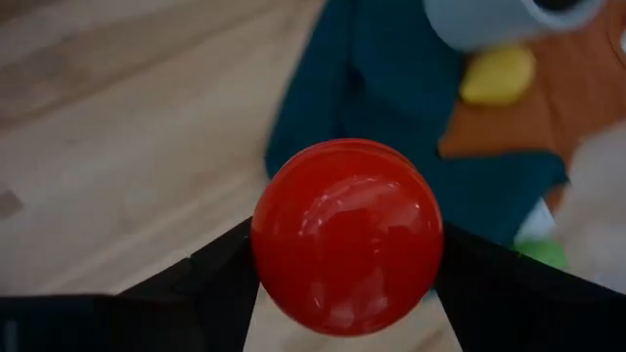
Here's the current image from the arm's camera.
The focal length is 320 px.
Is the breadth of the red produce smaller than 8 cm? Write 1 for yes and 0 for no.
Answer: 1
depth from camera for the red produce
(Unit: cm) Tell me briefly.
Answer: Depth: 7.6 cm.
